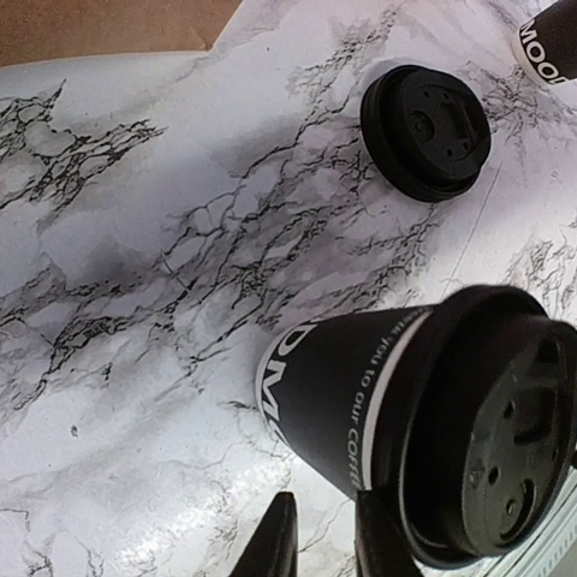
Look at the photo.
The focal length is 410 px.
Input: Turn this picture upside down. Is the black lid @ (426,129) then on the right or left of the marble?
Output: left
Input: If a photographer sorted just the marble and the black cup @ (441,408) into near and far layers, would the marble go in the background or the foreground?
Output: the background
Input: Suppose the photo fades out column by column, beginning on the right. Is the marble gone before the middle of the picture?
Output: no
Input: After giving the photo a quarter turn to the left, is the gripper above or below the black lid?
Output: below
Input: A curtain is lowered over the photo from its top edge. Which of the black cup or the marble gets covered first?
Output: the marble
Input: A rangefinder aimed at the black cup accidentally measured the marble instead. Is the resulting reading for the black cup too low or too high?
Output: too high
